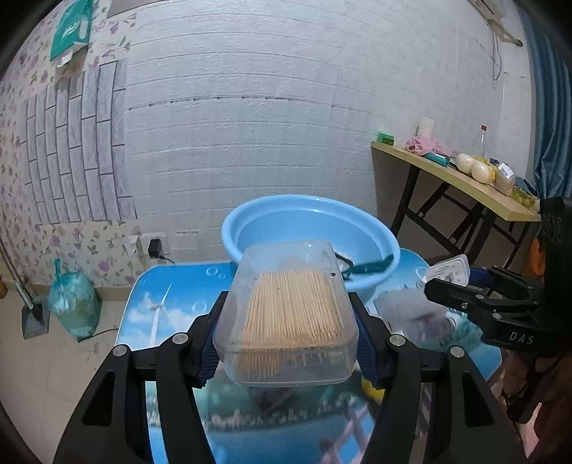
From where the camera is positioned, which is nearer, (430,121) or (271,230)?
(271,230)

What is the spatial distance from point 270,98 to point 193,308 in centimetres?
63.0

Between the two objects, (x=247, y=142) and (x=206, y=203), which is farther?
(x=206, y=203)

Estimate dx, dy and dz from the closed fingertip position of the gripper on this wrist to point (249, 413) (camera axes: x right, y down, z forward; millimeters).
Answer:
(-38, 142, 37)

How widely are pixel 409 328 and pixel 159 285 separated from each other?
1.256 feet

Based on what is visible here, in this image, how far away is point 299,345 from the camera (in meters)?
0.079

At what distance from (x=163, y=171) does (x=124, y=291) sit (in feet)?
2.080

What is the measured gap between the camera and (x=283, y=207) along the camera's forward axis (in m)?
0.406

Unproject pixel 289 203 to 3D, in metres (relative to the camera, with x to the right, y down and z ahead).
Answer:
(0.005, -0.067, 0.410)

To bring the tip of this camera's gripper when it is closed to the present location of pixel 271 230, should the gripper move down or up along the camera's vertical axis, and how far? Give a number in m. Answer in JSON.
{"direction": "up", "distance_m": 0.049}

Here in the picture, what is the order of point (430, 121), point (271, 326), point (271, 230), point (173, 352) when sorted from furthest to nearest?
point (430, 121)
point (271, 230)
point (271, 326)
point (173, 352)

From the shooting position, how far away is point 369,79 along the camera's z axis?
0.602m

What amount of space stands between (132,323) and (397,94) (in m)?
1.042

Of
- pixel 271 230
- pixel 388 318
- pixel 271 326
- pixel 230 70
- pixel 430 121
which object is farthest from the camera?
pixel 430 121

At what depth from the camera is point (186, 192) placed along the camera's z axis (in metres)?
0.689

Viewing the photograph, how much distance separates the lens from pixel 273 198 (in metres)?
0.397

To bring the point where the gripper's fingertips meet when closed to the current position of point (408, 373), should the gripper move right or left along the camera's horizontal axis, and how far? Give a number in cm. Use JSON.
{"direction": "right", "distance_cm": 4.1}

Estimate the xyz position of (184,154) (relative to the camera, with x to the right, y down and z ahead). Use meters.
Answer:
(-0.332, -0.273, 0.618)

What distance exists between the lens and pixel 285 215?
16.04 inches

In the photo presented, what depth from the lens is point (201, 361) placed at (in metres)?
0.068

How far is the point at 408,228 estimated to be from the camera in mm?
1070

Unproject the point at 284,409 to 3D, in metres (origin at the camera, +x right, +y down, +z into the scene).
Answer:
(-0.002, 0.176, 0.176)

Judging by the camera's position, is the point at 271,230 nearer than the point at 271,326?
No

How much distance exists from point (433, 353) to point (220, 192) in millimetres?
750

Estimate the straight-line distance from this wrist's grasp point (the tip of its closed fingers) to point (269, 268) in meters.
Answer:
0.020

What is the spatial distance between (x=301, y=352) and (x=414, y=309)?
0.268 meters

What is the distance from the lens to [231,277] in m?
0.346
